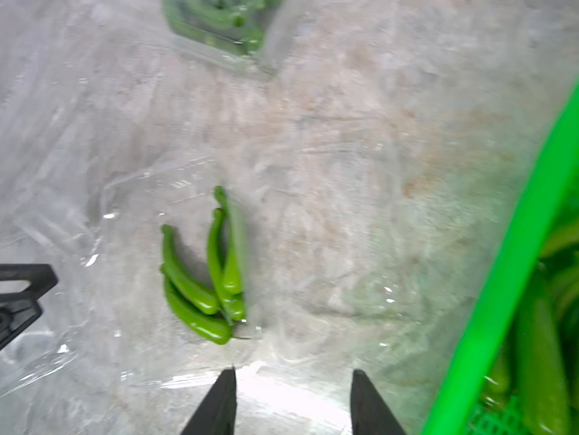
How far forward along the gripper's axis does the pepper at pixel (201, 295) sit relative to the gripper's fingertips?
0.142 metres
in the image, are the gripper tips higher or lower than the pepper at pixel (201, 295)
Lower
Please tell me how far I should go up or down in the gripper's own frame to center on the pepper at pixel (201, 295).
Down 0.082 metres
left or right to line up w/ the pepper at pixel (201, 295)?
Left
